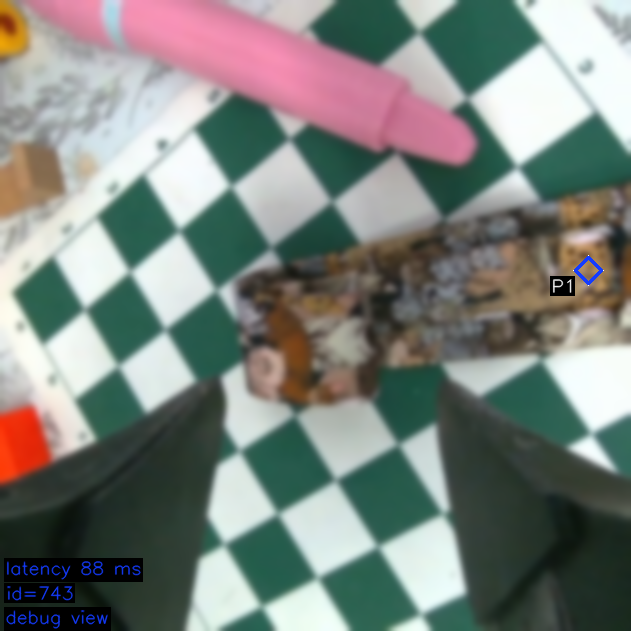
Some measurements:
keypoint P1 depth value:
21.8cm
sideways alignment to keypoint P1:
right: 10.1cm
